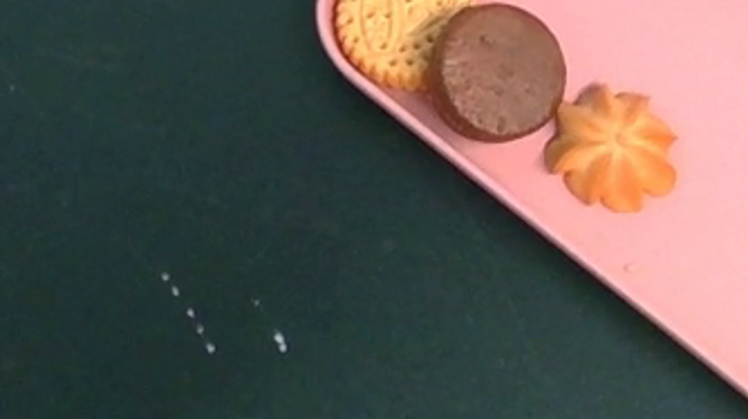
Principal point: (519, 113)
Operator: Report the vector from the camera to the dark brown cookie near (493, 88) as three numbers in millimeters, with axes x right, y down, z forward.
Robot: (-8, -7, 304)
